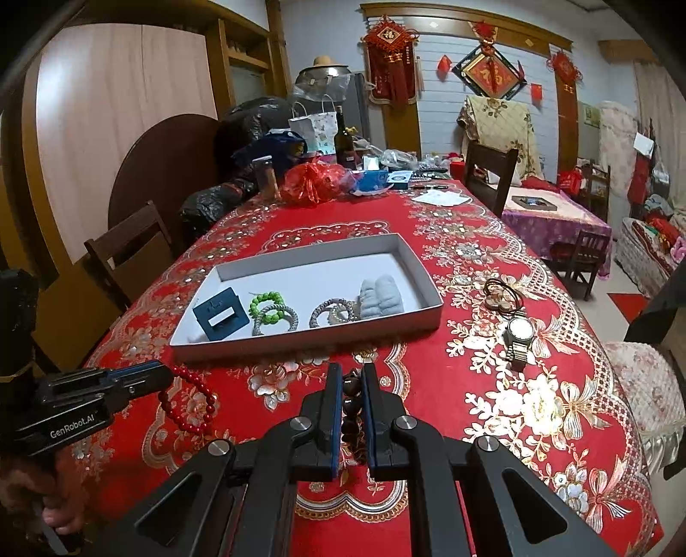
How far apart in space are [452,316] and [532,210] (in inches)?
69.14

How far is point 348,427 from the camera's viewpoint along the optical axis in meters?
0.110

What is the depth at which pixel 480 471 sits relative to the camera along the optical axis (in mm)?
53

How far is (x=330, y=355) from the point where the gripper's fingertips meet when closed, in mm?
160

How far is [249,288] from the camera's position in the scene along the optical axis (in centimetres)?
42.2

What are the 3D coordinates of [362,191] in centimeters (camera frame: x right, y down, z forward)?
(5.4, -34.1, 74.9)

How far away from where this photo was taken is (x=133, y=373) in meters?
0.140

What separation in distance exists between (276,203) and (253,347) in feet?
2.373

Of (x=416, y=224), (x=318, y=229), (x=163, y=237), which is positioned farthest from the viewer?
(x=163, y=237)

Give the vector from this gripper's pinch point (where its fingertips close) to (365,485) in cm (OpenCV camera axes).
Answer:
(1.5, 10.4, 4.1)

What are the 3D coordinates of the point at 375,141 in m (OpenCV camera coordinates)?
(0.318, -1.714, 2.384)

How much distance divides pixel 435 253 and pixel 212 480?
1.480 feet

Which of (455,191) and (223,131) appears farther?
(223,131)

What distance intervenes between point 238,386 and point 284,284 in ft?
0.642

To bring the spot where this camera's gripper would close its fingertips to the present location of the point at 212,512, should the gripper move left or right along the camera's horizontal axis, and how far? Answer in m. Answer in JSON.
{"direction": "left", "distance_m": 0.031}

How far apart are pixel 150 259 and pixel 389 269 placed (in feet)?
3.115

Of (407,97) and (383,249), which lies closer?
(383,249)

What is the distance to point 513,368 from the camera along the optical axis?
230 mm

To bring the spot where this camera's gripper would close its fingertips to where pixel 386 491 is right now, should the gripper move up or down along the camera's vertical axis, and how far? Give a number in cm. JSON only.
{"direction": "down", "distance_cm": 10.6}

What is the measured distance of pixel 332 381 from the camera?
0.103 meters

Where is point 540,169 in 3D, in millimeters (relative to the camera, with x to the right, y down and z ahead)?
(2218, -1530, 2098)

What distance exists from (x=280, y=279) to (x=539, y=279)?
43.0cm

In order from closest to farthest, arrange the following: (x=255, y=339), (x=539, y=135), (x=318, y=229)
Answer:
1. (x=255, y=339)
2. (x=318, y=229)
3. (x=539, y=135)

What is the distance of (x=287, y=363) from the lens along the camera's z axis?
284mm

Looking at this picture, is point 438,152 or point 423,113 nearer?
point 423,113

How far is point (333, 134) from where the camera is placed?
1027 millimetres

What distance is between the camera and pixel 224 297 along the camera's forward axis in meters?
0.330
